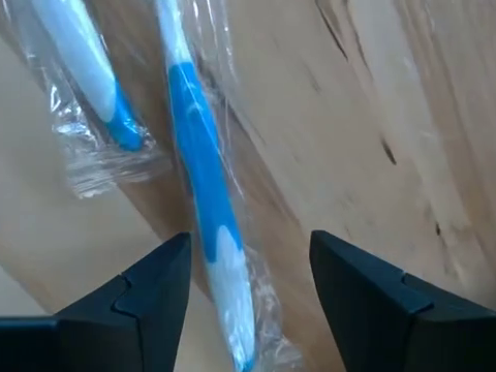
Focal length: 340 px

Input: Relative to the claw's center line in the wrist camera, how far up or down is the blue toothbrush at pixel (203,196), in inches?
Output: 0.7 in up
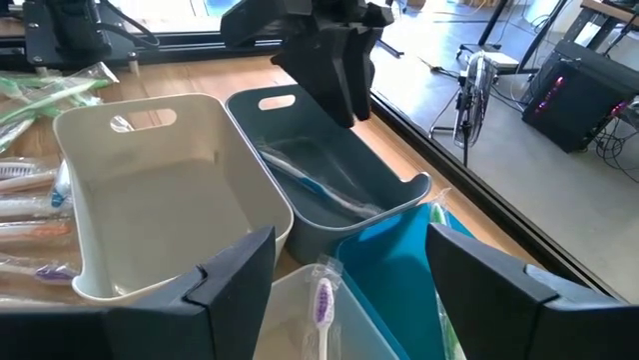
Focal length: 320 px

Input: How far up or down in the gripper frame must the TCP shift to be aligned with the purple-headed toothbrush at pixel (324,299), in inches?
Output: 3.5 in down
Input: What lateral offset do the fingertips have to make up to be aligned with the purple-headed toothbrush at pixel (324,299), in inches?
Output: 0.5 in to the left
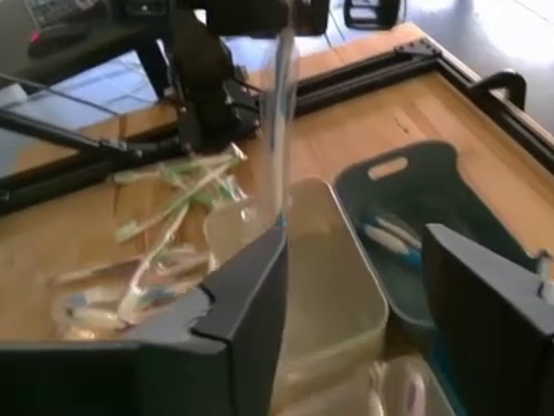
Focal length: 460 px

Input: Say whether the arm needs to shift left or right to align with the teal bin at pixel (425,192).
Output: Right
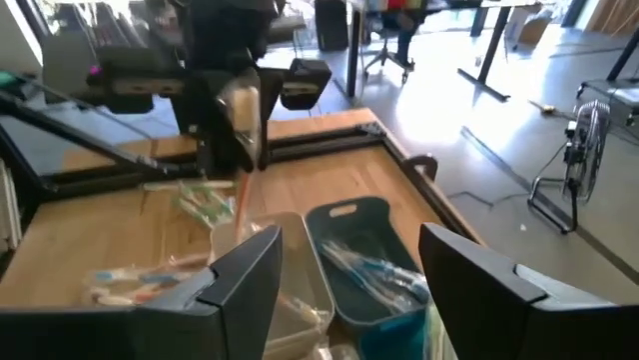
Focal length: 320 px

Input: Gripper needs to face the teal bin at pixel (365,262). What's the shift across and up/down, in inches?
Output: 1.8 in to the right, 9.0 in down
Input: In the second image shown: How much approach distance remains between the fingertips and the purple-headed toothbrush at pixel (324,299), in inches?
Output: 2.8 in
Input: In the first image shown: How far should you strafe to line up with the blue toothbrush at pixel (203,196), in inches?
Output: 0.7 in to the left
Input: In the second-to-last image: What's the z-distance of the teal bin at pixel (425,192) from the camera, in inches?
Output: 20.9 in
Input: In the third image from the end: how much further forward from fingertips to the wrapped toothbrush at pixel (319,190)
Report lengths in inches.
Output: 9.4 in
